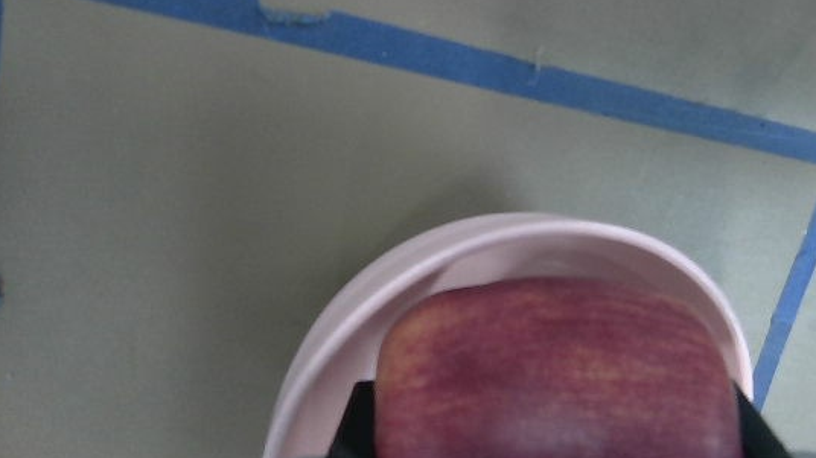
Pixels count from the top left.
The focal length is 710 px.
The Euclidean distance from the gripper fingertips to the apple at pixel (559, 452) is 4.1cm.
